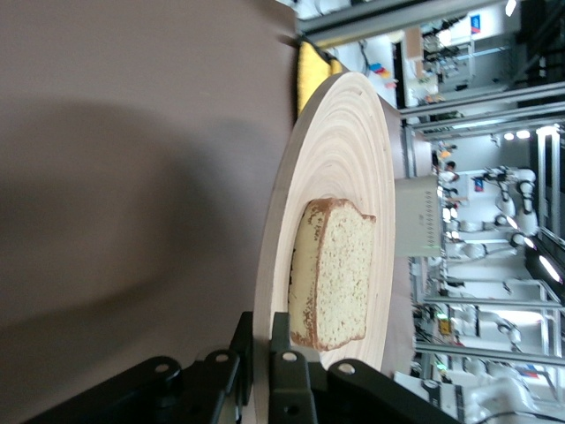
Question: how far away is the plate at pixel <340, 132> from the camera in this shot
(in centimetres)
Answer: I'd estimate 24.6 centimetres.

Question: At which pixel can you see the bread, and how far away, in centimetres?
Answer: <340, 274>, 23.7 centimetres

